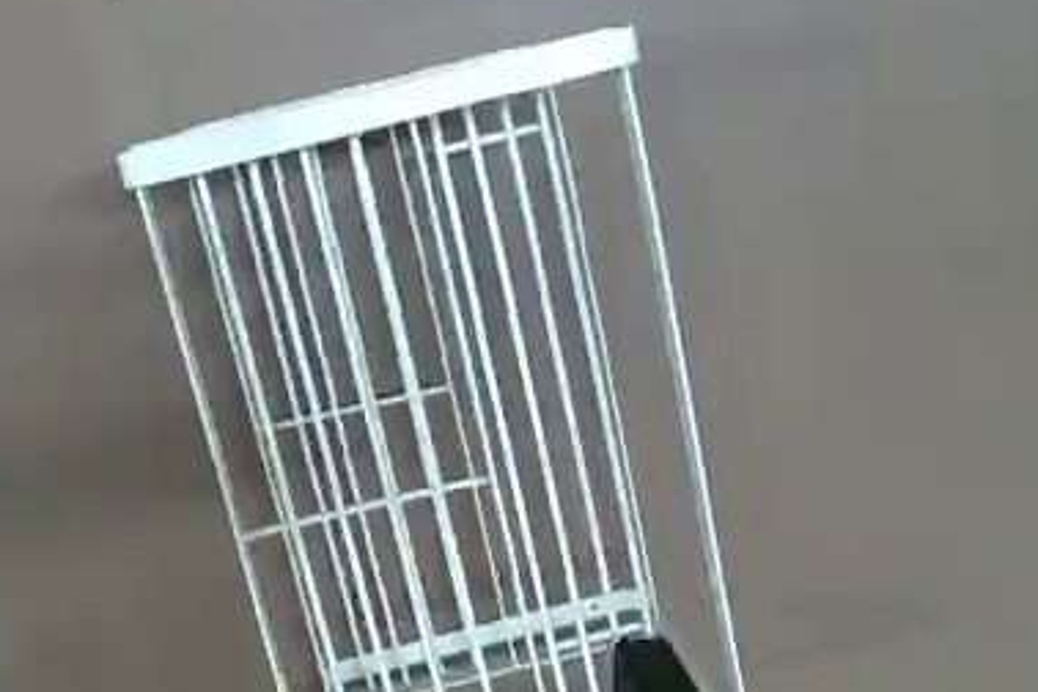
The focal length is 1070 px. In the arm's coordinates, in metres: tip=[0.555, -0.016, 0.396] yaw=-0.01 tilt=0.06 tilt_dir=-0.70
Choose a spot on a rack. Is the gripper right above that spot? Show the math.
Rack: at (421, 462)
Spot straight below the gripper: (320, 268)
Error right in the picture ≈ 0.050 m
Error up in the picture ≈ -0.104 m
Picture right, in the arm's axes = (cos(yaw), sin(yaw)) = (cos(-0.01), sin(-0.01)) = (1.000, -0.010)
Picture up, in the arm's axes = (-sin(yaw), cos(yaw)) = (0.010, 1.000)
Move = error right · picture right + error up · picture up = 0.050 · (1.000, -0.010) + (-0.104) · (0.010, 1.000) = (0.049, -0.104) m
Target = tip + move = (0.555, -0.016) + (0.049, -0.104) = (0.604, -0.120) m
Length of the move = √(0.049² + (-0.104)²) = 0.115 m
Lined up (within 0.02 m)? 0.115 ≥ 0.02, so no
